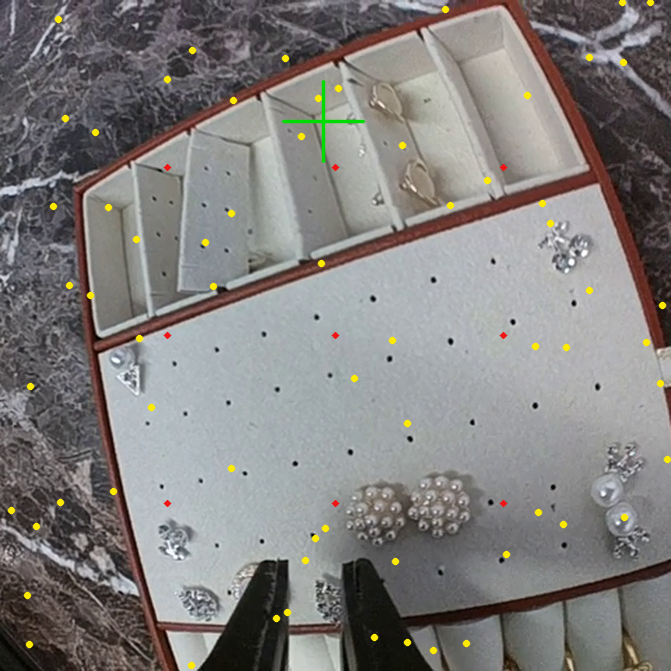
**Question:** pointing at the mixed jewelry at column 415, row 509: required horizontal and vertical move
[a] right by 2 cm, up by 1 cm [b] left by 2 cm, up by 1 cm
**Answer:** [a] right by 2 cm, up by 1 cm

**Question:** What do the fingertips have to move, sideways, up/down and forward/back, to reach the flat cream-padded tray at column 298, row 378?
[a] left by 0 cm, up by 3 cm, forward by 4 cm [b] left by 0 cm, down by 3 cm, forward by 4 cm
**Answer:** [a] left by 0 cm, up by 3 cm, forward by 4 cm

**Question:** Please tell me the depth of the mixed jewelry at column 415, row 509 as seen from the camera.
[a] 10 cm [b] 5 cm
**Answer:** [a] 10 cm

